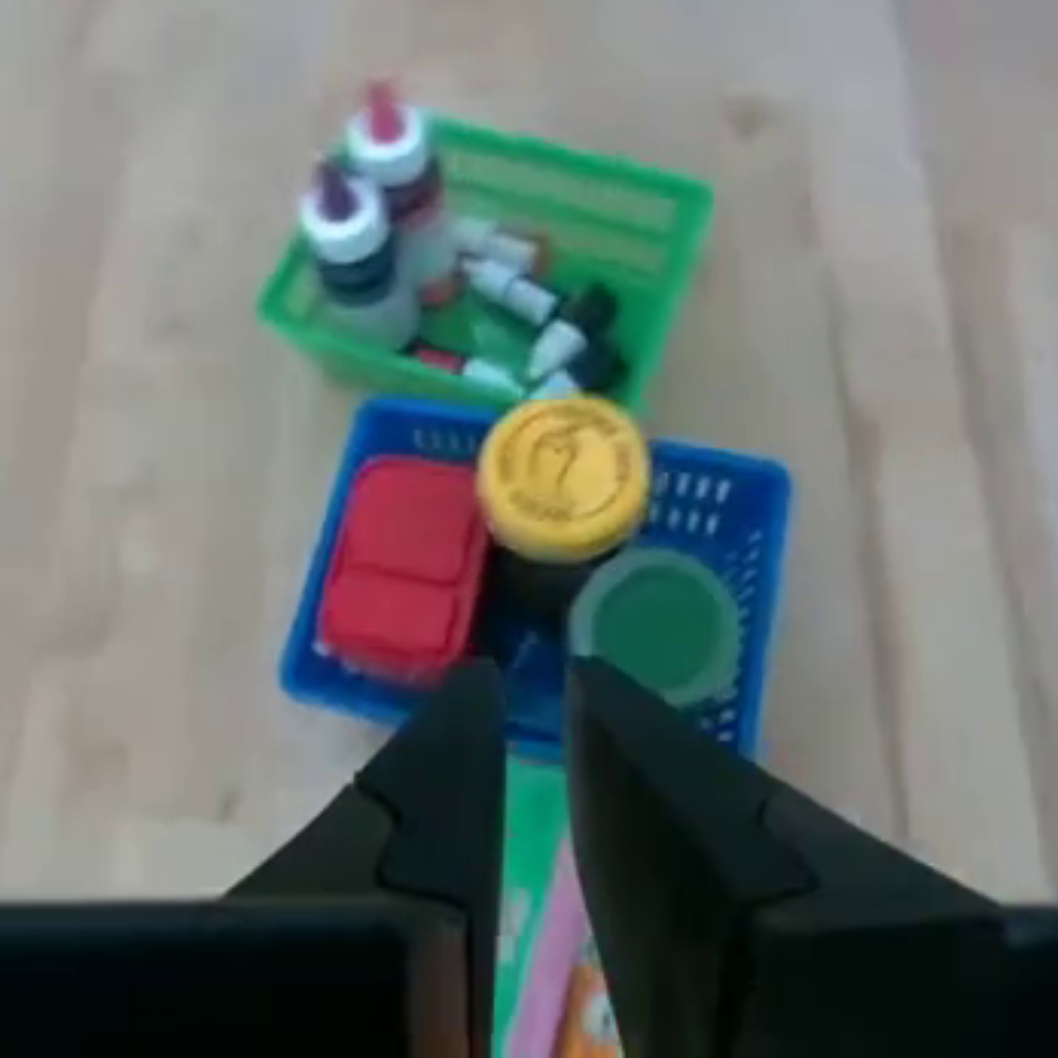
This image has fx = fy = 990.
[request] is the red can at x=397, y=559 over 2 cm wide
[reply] yes
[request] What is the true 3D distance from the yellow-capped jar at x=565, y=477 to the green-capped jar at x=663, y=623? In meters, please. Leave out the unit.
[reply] 0.05
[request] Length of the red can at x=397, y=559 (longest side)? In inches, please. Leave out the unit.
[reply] 3
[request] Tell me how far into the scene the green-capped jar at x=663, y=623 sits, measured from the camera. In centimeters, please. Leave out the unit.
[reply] 26
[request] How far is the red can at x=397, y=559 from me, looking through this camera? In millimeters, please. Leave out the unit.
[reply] 305
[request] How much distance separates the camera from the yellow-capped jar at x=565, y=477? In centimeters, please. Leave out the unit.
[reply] 28
